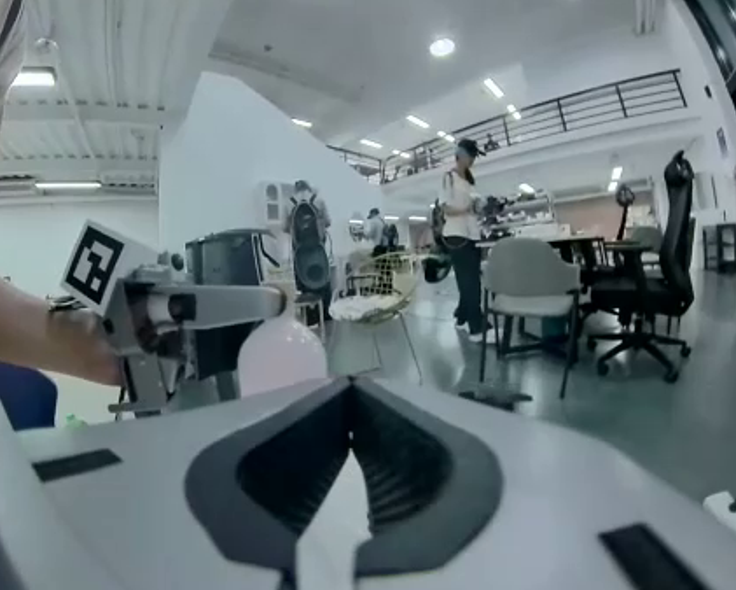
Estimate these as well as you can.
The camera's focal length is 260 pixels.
What's the distance from my viewpoint to the surface at x=499, y=158 (meters)? Just the number.
Answer: 4.71
Distance of the surface at x=165, y=111 relative to the surface at x=448, y=326 (meters)? Just the number.
Answer: 3.97
How far is it from the surface at x=499, y=158 over to the surface at x=495, y=372 (meters)? Just the number.
Answer: 4.94
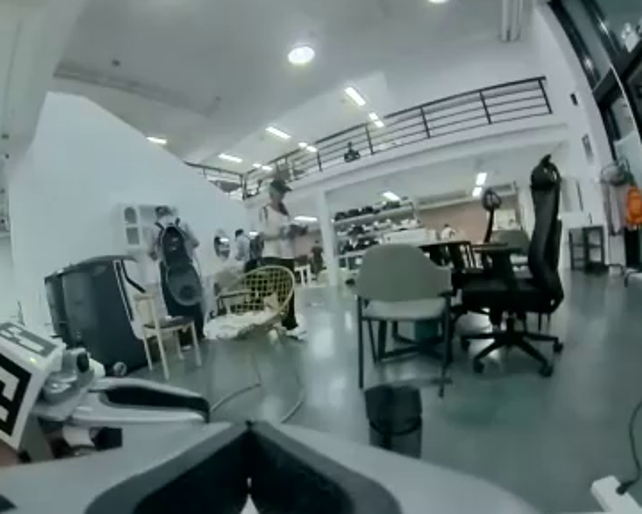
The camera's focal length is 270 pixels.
What's the distance from my viewpoint to the surface at x=102, y=238 (meters)? Just the number.
Answer: 2.62
Distance of the surface at x=232, y=361 relative to the surface at x=491, y=293 (meters)? Just the number.
Answer: 1.95
How far is it from the surface at x=102, y=238 over to the surface at x=61, y=147 (meters)? Just the number.
Answer: 1.27
